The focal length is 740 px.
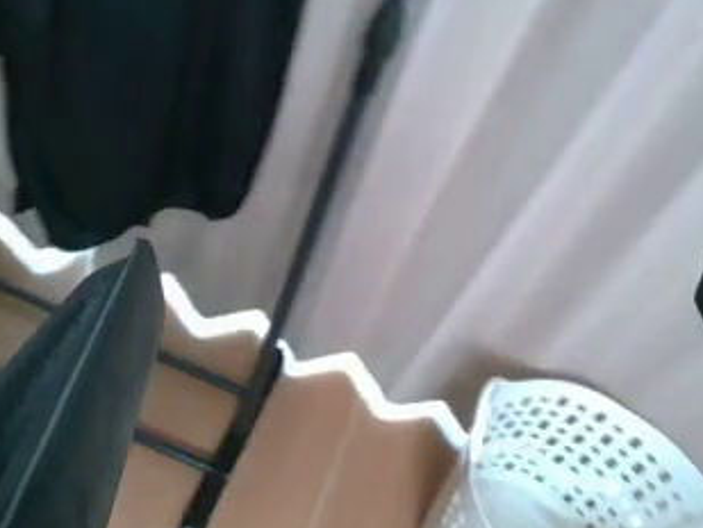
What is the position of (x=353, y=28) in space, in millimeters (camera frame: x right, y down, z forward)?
(3, -297, 943)

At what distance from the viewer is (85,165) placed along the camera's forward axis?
2.861ft

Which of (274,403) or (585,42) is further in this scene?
(274,403)

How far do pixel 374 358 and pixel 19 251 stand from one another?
0.706 meters

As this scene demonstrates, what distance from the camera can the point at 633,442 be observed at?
1191 mm

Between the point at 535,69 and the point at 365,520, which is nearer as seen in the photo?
the point at 535,69

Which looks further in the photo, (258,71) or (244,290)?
(244,290)

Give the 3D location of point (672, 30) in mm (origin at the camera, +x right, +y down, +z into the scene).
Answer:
(365, -265, 832)

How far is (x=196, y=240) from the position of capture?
129.0cm

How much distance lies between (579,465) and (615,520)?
0.113 meters

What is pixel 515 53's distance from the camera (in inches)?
35.48

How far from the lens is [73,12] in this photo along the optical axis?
773 millimetres

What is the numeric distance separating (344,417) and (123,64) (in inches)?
31.39

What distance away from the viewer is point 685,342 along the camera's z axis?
1.128 meters

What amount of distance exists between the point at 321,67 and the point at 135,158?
28.1 cm

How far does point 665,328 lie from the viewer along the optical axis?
111.8 cm

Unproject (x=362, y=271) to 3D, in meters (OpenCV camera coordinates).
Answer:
(0.018, 0.014, 1.216)

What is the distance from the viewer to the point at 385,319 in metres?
1.281

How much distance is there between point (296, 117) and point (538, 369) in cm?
59.7

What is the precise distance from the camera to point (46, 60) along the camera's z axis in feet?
2.568

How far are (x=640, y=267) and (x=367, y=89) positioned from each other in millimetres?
544
